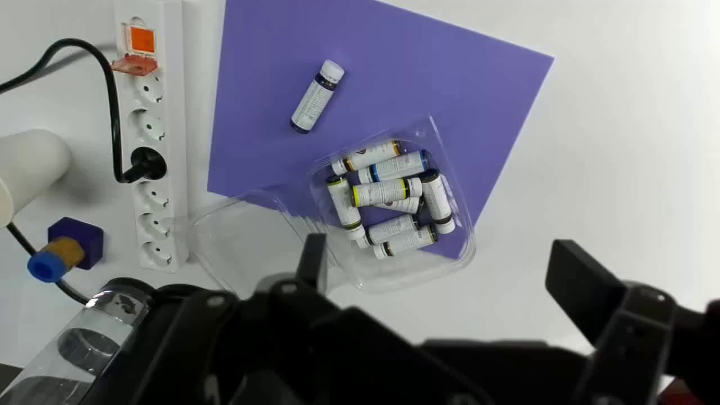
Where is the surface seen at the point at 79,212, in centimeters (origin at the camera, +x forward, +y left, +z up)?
(54.4, 37.4, -1.0)

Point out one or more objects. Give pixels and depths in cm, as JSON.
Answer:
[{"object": "loose bottle", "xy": [316, 98], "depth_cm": 42.5}, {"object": "purple mat", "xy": [270, 34], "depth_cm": 41.8}, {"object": "black plug", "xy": [149, 165], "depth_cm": 44.9}]

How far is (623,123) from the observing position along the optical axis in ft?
1.445

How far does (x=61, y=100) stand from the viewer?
0.470 metres

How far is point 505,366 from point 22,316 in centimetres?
81.1

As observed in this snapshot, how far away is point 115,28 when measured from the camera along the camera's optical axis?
16.80 inches

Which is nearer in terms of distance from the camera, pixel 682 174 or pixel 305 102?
pixel 305 102

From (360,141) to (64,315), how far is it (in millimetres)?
551

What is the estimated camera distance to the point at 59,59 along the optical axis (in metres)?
0.446

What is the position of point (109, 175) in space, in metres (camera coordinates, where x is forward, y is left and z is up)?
(0.514, 0.315, 0.036)

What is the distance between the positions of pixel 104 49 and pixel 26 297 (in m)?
0.431

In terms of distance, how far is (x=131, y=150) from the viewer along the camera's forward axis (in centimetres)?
45.4

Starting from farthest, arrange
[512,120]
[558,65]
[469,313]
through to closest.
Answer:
[469,313] → [512,120] → [558,65]

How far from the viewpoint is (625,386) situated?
0.073 m

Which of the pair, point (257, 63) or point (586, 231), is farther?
point (586, 231)

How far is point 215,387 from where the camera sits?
8.6cm

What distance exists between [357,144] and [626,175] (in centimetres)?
30.8

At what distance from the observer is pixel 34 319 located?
65.3 cm
